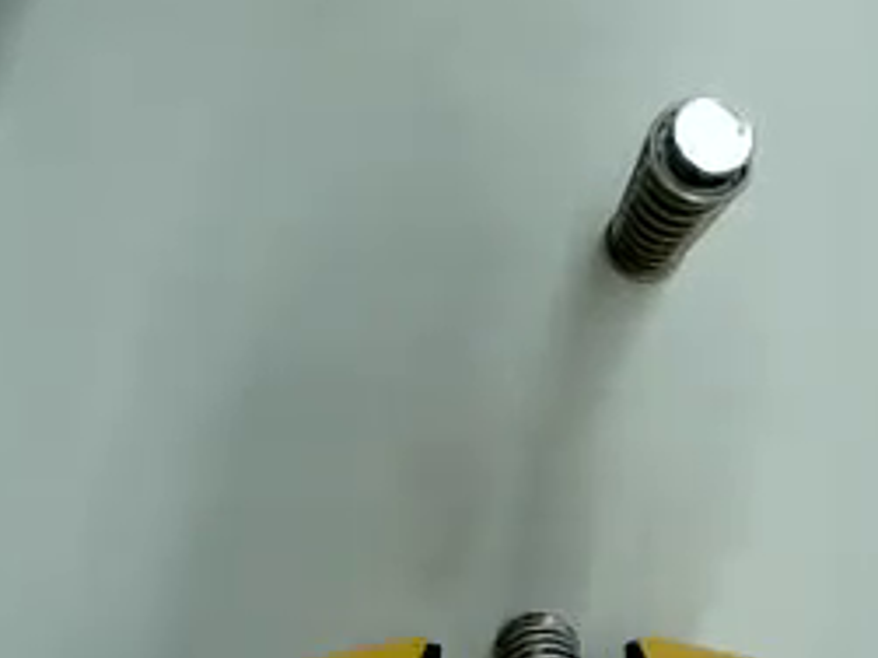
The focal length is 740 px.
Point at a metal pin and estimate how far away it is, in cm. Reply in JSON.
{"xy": [690, 166], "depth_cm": 9.5}
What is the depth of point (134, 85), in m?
0.156
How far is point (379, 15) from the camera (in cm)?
16.1
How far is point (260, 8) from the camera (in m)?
0.161
